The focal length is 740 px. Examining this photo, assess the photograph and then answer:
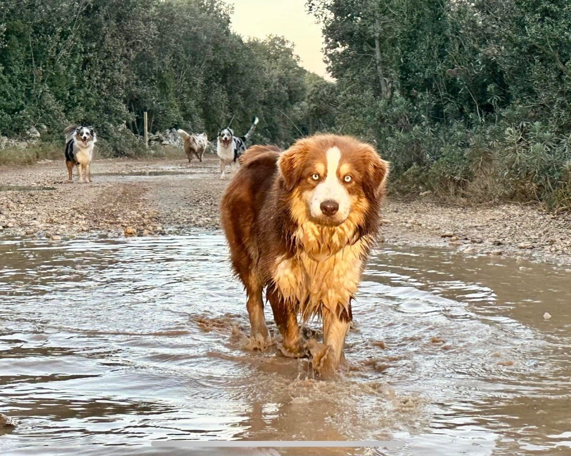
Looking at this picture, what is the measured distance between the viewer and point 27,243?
33.3 ft

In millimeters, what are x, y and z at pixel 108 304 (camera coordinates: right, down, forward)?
(-1599, 693, 6723)

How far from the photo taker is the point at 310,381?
4.62 m

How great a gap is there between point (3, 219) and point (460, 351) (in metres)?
9.28

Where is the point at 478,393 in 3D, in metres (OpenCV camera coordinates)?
(1.11, 0.96, 4.29)

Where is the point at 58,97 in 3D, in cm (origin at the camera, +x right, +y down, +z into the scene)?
(-1195, -687, 3912)

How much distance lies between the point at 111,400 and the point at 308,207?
1.63 metres

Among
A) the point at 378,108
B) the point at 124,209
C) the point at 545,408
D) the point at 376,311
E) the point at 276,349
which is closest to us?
the point at 545,408

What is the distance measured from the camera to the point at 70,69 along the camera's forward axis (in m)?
39.4

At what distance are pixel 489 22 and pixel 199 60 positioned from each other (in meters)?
45.6

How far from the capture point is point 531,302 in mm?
6613

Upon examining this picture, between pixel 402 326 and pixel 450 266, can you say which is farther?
pixel 450 266

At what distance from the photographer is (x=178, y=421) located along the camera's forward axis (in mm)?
3801

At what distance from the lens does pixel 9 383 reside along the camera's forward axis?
4414 mm

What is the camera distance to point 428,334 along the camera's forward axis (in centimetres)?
580

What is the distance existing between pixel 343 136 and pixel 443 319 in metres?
1.91

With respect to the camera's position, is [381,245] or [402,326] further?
[381,245]

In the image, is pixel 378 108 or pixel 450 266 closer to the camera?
pixel 450 266

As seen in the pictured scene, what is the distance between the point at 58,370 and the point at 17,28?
114 ft

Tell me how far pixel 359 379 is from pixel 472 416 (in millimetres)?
1055

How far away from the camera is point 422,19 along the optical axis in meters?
17.3

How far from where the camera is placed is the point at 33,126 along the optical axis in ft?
121

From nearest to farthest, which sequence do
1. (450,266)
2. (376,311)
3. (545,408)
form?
1. (545,408)
2. (376,311)
3. (450,266)
